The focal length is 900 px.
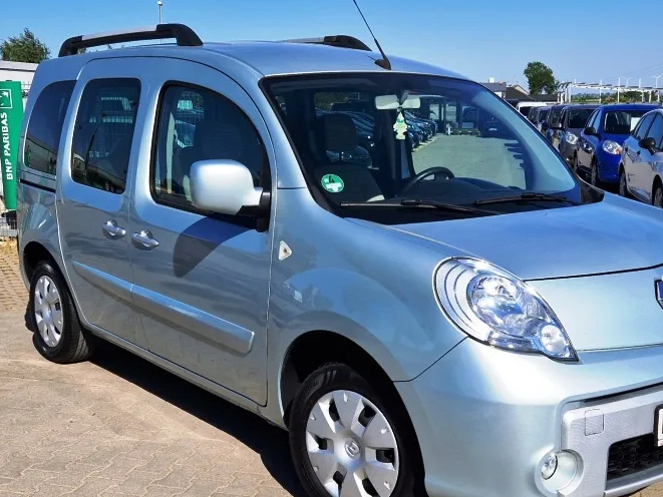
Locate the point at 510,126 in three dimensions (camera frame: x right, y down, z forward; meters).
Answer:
(0.92, -0.63, 4.62)

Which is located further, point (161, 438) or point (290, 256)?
point (161, 438)

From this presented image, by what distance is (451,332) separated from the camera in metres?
3.05

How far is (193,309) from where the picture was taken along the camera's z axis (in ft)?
13.9

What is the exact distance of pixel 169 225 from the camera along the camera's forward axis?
14.2ft

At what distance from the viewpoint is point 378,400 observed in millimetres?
3327

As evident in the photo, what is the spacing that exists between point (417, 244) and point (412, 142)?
1011mm

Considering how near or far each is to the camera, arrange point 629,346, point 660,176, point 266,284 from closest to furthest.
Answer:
point 629,346, point 266,284, point 660,176

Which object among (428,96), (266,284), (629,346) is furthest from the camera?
(428,96)

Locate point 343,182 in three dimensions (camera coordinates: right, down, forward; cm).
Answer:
(5, -28, 381)

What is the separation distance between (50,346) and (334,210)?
122 inches

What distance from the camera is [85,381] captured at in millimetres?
5671

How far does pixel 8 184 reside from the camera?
11057 millimetres

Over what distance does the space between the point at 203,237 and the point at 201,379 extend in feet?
2.41

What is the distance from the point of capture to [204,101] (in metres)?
4.31

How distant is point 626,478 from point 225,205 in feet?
6.15

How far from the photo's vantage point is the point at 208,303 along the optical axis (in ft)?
13.6

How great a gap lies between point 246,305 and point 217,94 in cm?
103

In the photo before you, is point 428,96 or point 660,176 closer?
point 428,96

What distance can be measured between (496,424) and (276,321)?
111 centimetres

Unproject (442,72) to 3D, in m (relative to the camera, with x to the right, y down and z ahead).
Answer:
(0.59, -0.93, 4.78)

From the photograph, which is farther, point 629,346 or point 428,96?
point 428,96

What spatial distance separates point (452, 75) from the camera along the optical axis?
4.79m
